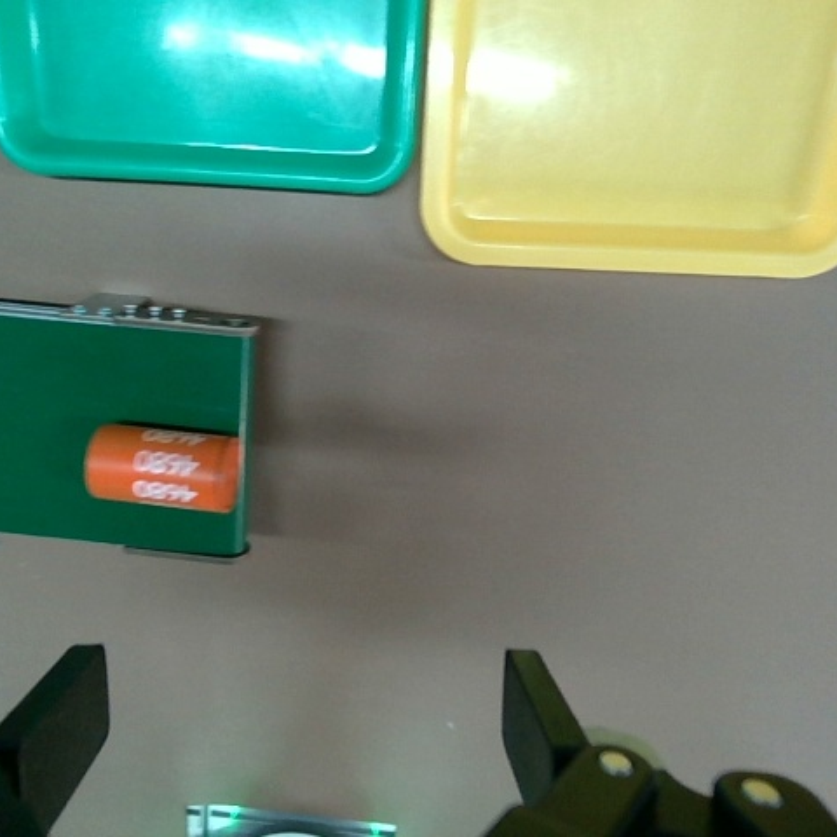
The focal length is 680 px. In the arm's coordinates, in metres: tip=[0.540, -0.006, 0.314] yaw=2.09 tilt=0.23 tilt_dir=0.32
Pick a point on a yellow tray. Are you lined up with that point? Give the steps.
Yellow tray: at (609, 135)
Where the gripper would land: (357, 353)
Gap right in the picture ≈ 0.155 m
Gap up in the picture ≈ 0.137 m
Picture right, in the arm's axes = (cos(yaw), sin(yaw)) = (cos(2.09), sin(2.09)) = (-0.496, 0.868)
Picture up, in the arm's axes = (-sin(yaw), cos(yaw)) = (-0.868, -0.496)
Move = gap right × picture right + gap up × picture up = 0.155 × (-0.496, 0.868) + 0.137 × (-0.868, -0.496) = (-0.196, 0.067) m
Target = tip + move = (0.540, -0.006) + (-0.196, 0.067) = (0.344, 0.061) m
Distance to move = √((-0.196)² + 0.067²) = 0.207 m
Lined up (within 0.02 m)? 0.207 ≥ 0.02, so no
